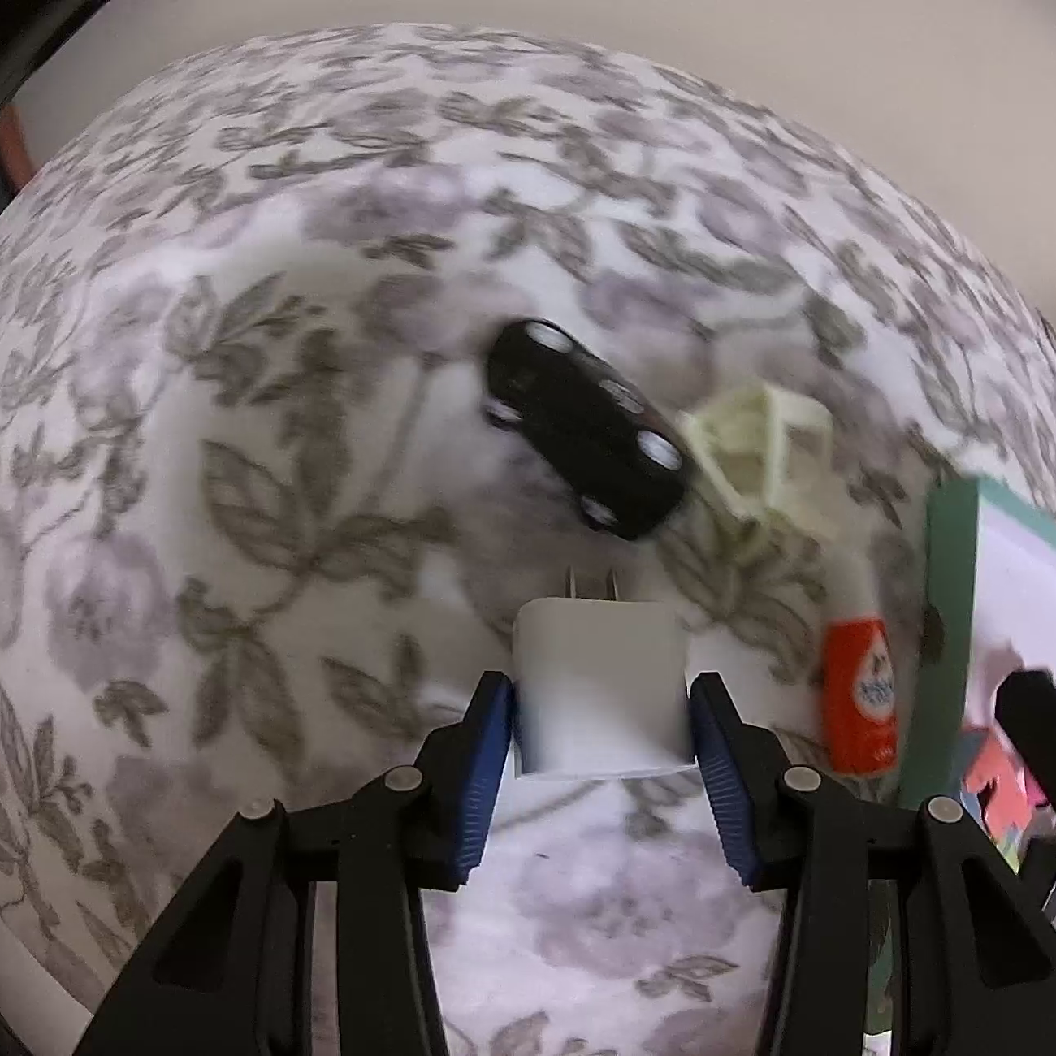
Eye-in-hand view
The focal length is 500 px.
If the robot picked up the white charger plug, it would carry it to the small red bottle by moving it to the right in the frame.
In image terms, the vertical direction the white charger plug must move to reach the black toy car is up.
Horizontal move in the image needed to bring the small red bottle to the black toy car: left.
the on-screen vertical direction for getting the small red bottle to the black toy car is up
